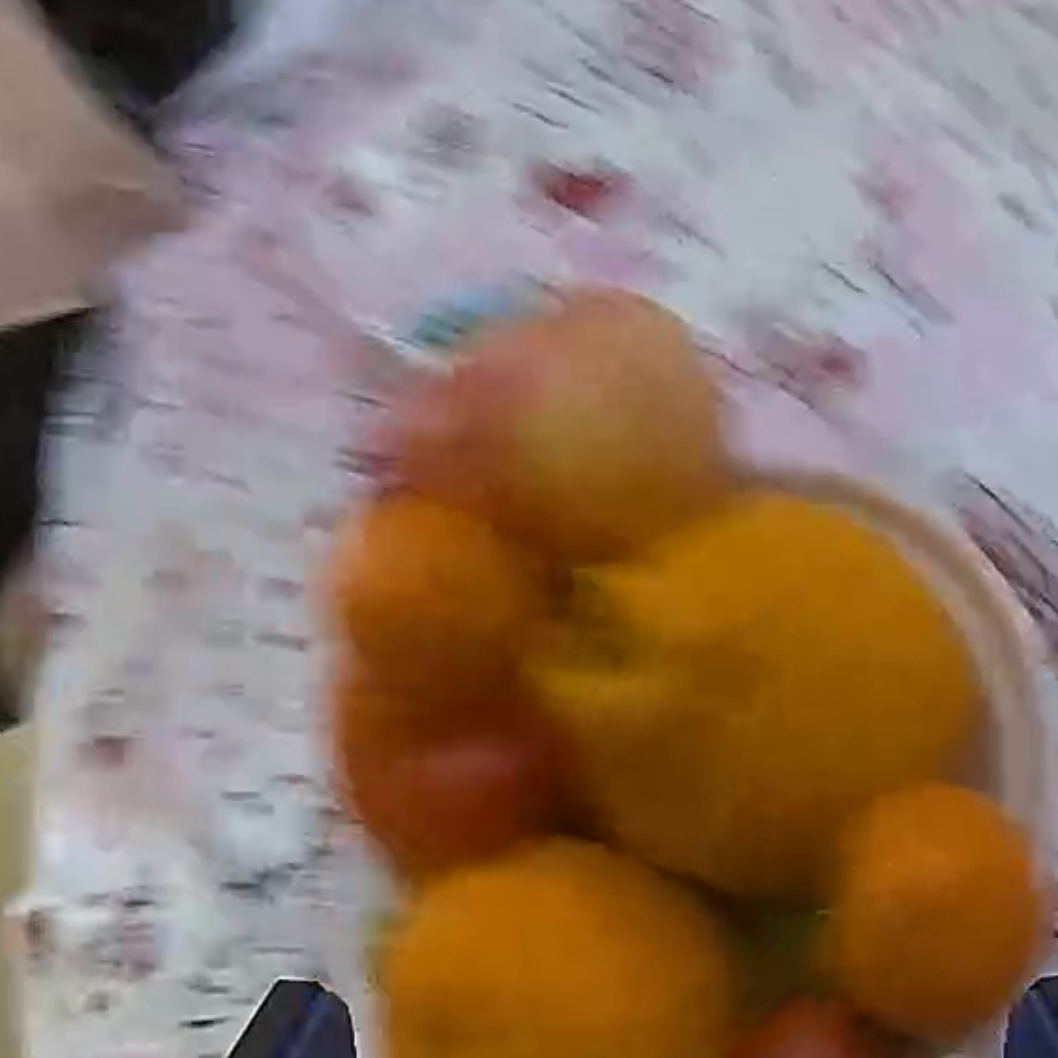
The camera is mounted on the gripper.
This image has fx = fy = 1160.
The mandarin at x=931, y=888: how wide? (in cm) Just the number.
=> 4.0
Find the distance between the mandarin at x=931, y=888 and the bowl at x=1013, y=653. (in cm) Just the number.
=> 6.9
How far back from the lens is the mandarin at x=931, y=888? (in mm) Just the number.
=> 189
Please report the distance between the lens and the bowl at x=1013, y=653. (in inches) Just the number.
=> 9.3
